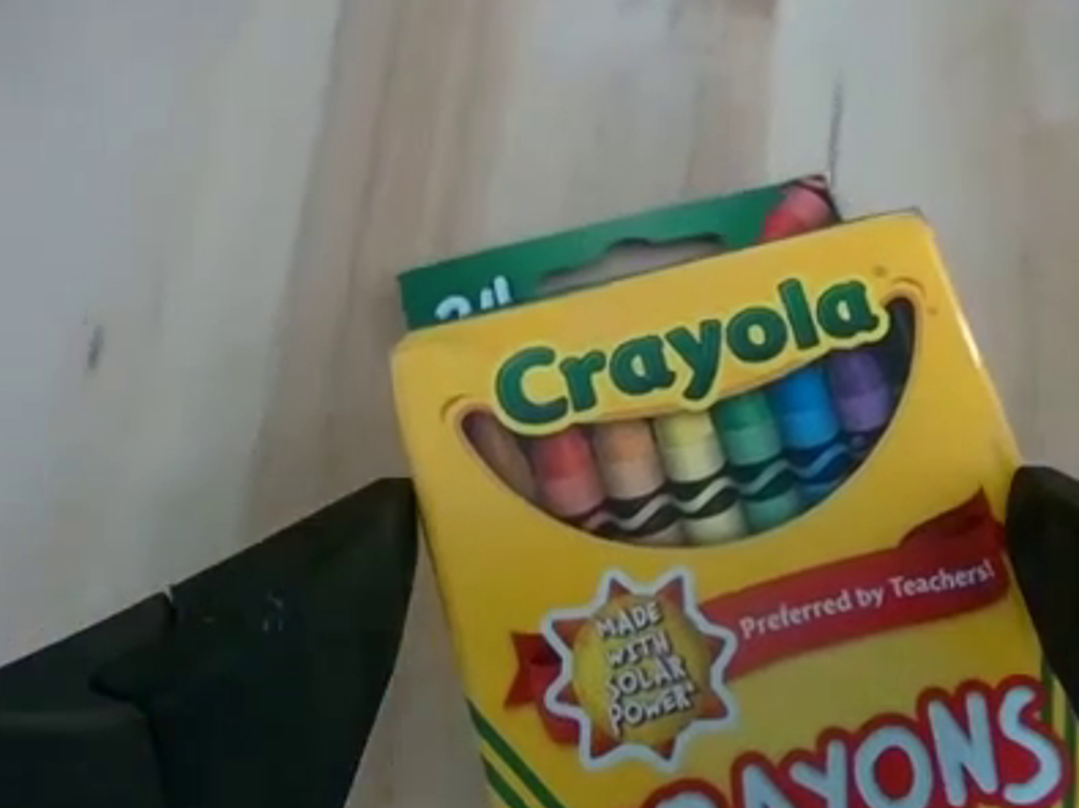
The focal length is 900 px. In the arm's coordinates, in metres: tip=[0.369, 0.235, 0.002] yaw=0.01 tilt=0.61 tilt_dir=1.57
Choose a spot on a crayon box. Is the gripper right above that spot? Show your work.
Crayon box: at (722, 569)
Going straight down, the gripper lands at: (737, 526)
Error right in the picture ≈ -0.003 m
Error up in the picture ≈ -0.005 m
Picture right, in the arm's axes = (cos(yaw), sin(yaw)) = (cos(0.01), sin(0.01)) = (1.000, 0.010)
Picture up, in the arm's axes = (-sin(yaw), cos(yaw)) = (-0.010, 1.000)
Move = error right × picture right + error up × picture up = -0.003 × (1.000, 0.010) + (-0.005) × (-0.010, 1.000) = (-0.003, -0.005) m
Target = tip + move = (0.369, 0.235) + (-0.003, -0.005) = (0.366, 0.230) m
Length of the move = √((-0.003)² + (-0.005)²) = 0.006 m
Lined up (within 0.02 m)? 0.006 < 0.02, so yes
